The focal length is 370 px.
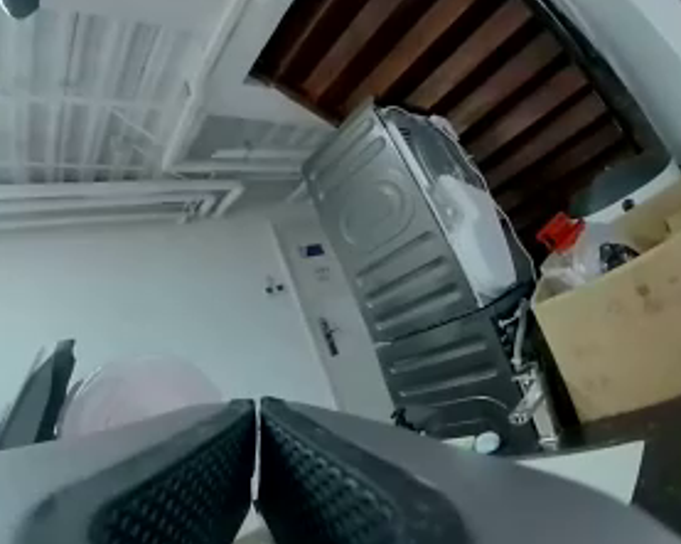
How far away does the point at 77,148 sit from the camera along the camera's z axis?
1927mm

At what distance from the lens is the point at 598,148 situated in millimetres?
2195

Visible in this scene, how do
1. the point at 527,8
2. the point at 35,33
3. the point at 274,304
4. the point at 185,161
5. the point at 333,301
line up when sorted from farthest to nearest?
the point at 333,301
the point at 274,304
the point at 185,161
the point at 527,8
the point at 35,33

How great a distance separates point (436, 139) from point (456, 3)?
2.597 feet

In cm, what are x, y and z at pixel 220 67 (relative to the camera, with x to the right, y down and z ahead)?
(-58.3, -102.5, 161.5)

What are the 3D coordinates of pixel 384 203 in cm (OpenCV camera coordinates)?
(16.5, -24.8, 135.6)

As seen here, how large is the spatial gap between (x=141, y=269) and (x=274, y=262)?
3.722 feet

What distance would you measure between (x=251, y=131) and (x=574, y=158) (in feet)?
7.28

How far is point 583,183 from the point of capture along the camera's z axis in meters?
2.35

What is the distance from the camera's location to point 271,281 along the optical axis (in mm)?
3064

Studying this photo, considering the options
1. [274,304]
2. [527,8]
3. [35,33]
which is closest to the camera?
[35,33]

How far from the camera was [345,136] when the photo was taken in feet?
4.64

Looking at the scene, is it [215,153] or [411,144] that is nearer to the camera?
[411,144]

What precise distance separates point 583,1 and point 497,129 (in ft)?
3.48

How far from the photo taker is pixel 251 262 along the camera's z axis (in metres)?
3.02

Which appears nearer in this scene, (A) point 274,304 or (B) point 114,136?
(B) point 114,136

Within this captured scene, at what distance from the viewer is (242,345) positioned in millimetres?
2692

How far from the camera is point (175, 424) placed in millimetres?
88

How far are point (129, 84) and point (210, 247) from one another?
1437 millimetres

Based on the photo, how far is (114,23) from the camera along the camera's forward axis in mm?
1296

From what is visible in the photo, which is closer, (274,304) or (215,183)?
(215,183)

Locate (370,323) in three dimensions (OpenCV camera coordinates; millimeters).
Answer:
(118, 205, 1506)

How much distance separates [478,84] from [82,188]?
252.0cm
